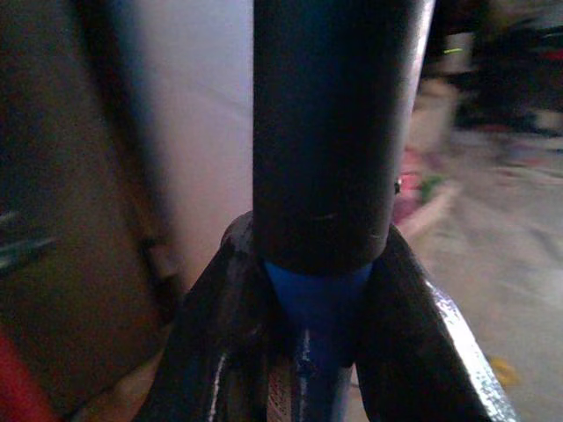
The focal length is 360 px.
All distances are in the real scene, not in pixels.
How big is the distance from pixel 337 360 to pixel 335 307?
1.5 cm

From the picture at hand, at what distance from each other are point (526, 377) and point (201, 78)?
1052 mm

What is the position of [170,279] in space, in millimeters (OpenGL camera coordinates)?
(-263, -170, -845)

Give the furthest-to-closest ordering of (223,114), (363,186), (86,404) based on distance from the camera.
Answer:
(86,404), (223,114), (363,186)

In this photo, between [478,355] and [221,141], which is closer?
[478,355]

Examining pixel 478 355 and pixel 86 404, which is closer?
pixel 478 355

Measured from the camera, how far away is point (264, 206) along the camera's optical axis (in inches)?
2.44

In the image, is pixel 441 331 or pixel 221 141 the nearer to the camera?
pixel 441 331

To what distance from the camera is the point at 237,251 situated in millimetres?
68

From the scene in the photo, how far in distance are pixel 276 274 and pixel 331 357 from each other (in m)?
0.02

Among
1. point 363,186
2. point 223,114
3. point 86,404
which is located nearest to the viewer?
point 363,186

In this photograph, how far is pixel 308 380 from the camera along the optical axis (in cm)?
7.4

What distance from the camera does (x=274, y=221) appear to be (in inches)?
2.39

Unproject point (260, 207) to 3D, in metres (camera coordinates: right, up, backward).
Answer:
(-0.004, 0.000, -0.063)

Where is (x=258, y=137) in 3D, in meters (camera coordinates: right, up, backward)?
(-0.004, 0.012, -0.060)

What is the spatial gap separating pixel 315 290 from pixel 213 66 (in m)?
0.39

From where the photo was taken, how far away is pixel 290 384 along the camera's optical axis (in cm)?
7.6

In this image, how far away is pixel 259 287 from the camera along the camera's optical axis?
64 millimetres

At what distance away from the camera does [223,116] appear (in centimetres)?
42.5

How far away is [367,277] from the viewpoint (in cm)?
6.7

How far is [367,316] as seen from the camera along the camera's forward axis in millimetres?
70
